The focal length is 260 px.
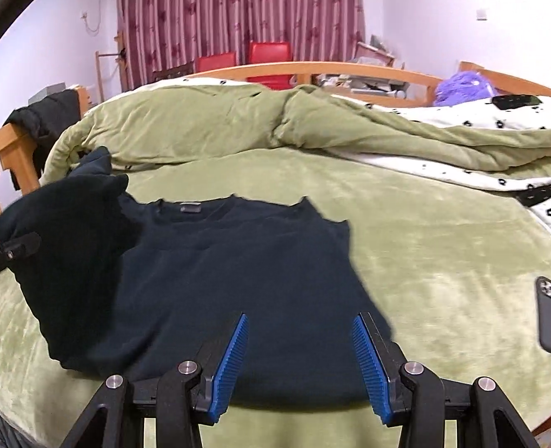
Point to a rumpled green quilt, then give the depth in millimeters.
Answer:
(212,123), 747 millimeters

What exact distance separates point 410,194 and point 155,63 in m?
2.579

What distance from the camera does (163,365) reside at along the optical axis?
0.678 feet

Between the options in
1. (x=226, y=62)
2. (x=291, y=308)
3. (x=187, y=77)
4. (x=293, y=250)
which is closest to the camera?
(x=291, y=308)

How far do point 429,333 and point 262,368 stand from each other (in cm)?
18.1

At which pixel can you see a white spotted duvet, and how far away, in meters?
(504, 136), 0.444 meters

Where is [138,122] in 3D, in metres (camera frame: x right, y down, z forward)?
(-0.457, -0.345, 0.723)

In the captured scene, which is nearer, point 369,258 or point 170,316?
point 170,316

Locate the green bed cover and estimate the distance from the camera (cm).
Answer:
[441, 261], 30.9 cm

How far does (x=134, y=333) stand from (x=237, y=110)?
71.0 cm

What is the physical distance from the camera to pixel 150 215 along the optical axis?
454mm

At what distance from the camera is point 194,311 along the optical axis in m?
0.271

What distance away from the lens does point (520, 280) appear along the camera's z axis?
0.252 metres

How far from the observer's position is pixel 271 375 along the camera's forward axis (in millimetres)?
193

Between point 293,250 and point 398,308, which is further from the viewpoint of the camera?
point 293,250

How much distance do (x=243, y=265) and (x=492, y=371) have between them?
0.330 metres

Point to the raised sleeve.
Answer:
(62, 228)

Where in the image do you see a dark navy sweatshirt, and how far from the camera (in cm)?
(234, 270), 31.9 cm

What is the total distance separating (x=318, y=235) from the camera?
1.091ft

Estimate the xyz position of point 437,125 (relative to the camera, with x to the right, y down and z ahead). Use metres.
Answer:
(0.444, -0.297, 0.586)

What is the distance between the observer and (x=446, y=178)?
20.44 inches

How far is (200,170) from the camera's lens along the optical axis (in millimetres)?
642
